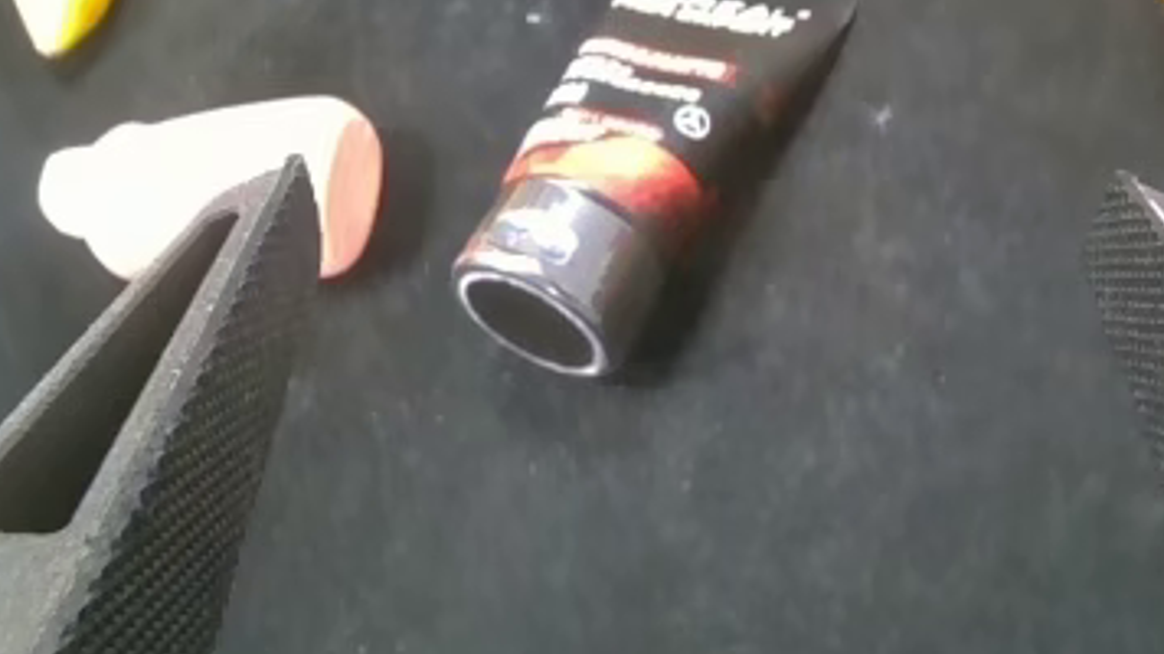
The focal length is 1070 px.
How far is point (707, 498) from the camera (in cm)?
26.2
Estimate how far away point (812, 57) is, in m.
0.297
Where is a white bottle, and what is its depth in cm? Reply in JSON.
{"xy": [125, 191], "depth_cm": 32.5}
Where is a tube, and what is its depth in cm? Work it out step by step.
Location: (691, 67)
Opposite edges: (553, 91), (718, 203)
Size in pixels = √((718 − 553)² + (203 − 91)²) = 199 px
True size ≈ 5.4 cm
Distance = focal length × true size / size in pixels = 1070 × 5.4 / 199 = 29.0 cm
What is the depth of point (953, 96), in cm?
28.5
